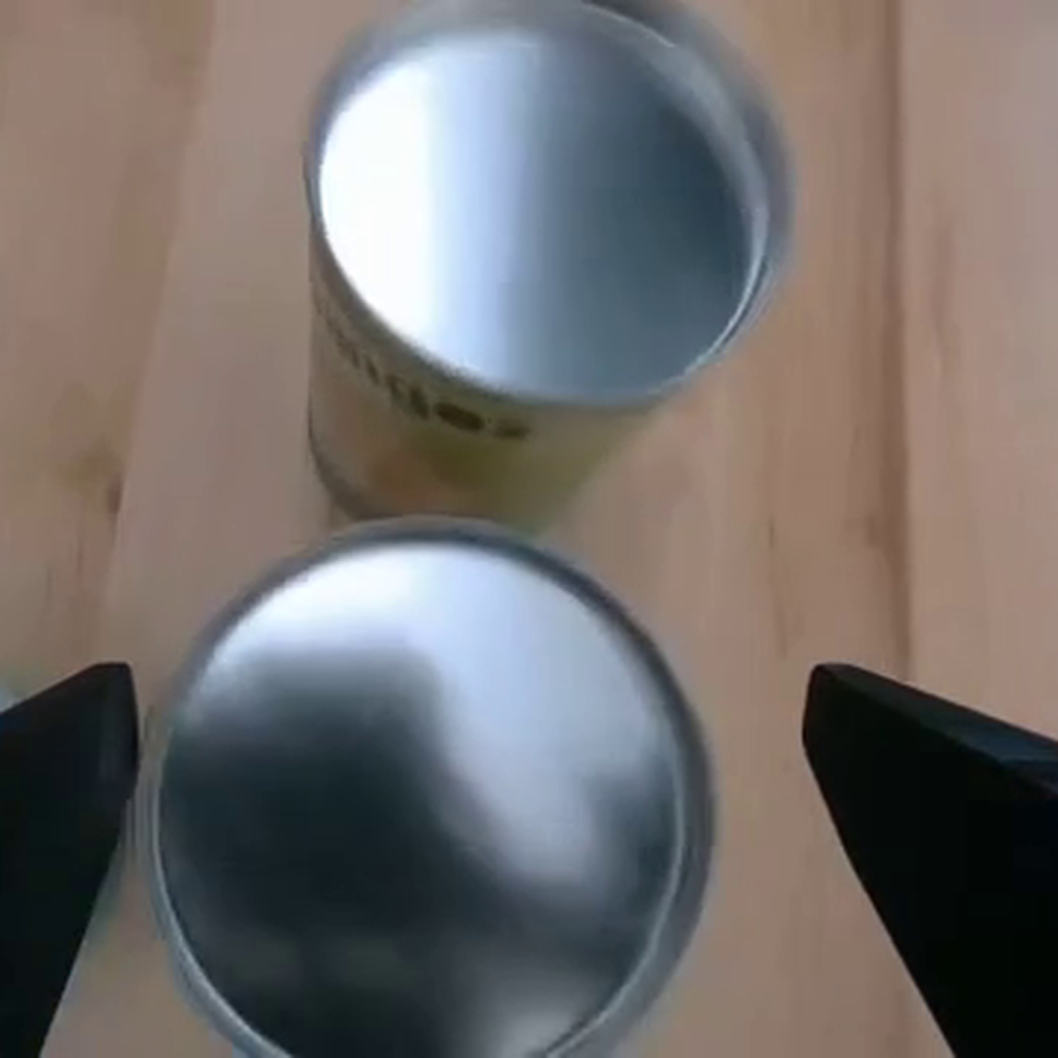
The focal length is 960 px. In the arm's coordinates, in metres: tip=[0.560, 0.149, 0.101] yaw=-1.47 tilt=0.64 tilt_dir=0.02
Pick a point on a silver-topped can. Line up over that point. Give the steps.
Silver-topped can: at (430, 774)
Spot straight below the gripper: (484, 703)
Gap right in the picture ~ -0.007 m
Gap up in the picture ~ -0.008 m
Picture right, in the arm's axes = (cos(yaw), sin(yaw)) = (cos(-1.47), sin(-1.47)) = (0.101, -0.995)
Picture up, in the arm's axes = (-sin(yaw), cos(yaw)) = (0.995, 0.101)
Move = gap right * picture right + gap up * picture up = -0.007 * (0.101, -0.995) + (-0.008) * (0.995, 0.101) = (-0.009, 0.006) m
Target = tip + move = (0.560, 0.149) + (-0.009, 0.006) = (0.551, 0.155) m
Distance to move = sqrt((-0.009)**2 + 0.006**2) = 0.011 m
Lined up before moving (within 0.02 m)? 0.011 < 0.02, so yes
